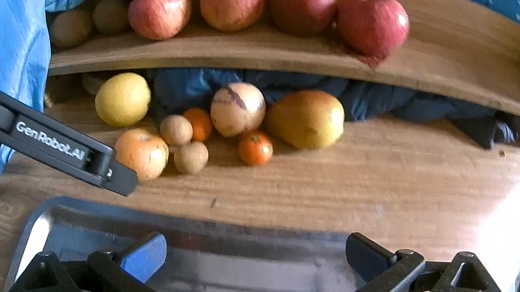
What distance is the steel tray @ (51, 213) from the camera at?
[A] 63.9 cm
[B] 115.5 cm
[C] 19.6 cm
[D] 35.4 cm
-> C
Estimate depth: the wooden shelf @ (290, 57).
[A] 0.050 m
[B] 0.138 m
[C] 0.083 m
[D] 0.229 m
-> D
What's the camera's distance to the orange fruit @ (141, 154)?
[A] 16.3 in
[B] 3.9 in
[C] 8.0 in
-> C
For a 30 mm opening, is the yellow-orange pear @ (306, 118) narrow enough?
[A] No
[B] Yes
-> A
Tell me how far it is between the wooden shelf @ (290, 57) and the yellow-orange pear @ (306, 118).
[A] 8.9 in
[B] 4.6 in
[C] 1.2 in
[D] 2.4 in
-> D
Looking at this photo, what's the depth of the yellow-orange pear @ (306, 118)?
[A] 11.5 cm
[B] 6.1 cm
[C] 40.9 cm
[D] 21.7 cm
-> D
